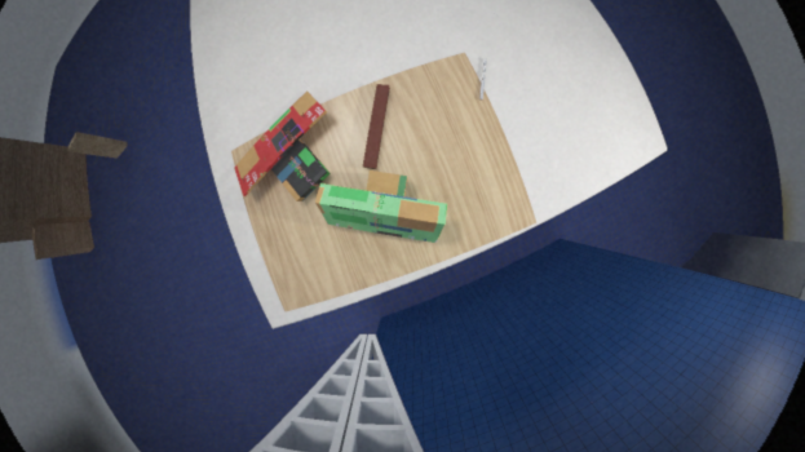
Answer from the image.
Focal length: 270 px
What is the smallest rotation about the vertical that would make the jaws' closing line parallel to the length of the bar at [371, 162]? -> 82°
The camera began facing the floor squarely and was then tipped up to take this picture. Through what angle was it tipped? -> 5°
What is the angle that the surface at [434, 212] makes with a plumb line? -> 65°
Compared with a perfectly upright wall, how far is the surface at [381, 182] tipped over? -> 90°
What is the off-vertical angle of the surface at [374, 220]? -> 26°
